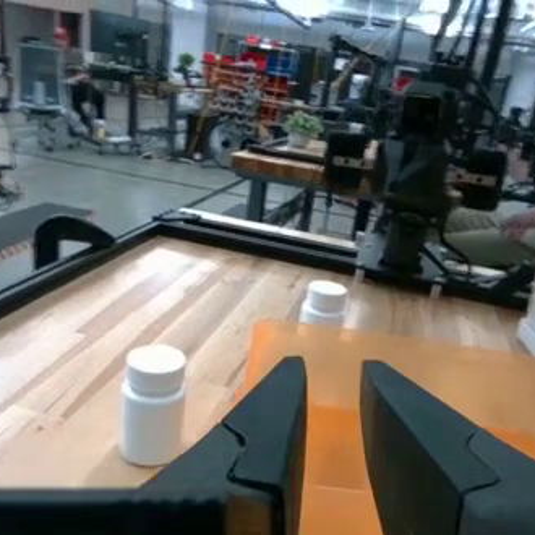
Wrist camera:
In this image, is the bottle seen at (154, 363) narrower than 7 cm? Yes
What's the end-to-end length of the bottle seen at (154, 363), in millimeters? around 78 mm
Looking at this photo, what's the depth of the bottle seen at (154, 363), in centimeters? It's about 32.2 cm away.
